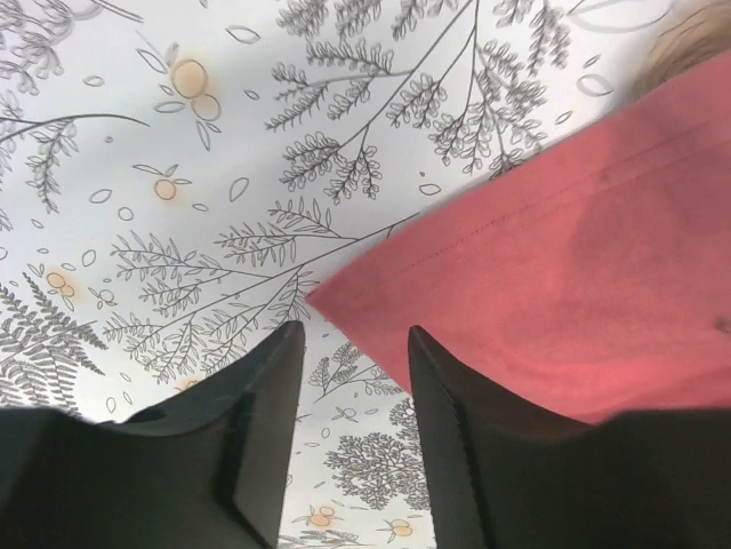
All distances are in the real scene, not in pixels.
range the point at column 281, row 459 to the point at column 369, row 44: 4.8 inches
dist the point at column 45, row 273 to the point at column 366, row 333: 5.8 inches
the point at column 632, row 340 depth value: 6.7 inches
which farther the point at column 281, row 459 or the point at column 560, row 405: the point at column 560, row 405
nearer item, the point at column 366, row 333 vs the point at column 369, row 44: the point at column 369, row 44
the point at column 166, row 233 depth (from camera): 7.0 inches
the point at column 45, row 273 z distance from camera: 7.9 inches
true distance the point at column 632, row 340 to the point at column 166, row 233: 7.4 inches
